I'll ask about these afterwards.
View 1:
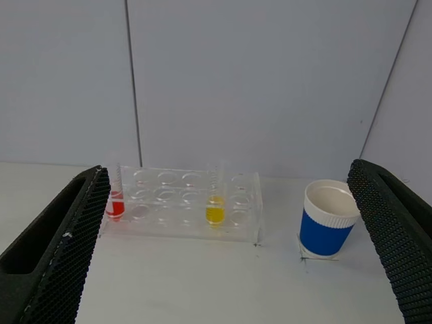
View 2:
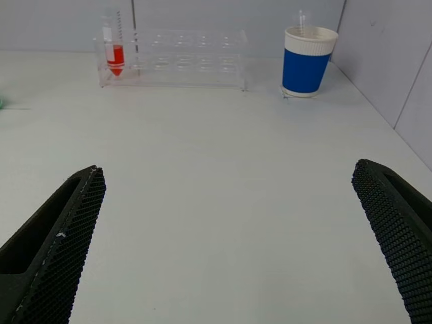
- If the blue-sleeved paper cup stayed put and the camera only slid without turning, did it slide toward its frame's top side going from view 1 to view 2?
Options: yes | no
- no
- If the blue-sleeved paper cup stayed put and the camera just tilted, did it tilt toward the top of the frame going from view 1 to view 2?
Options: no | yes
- no
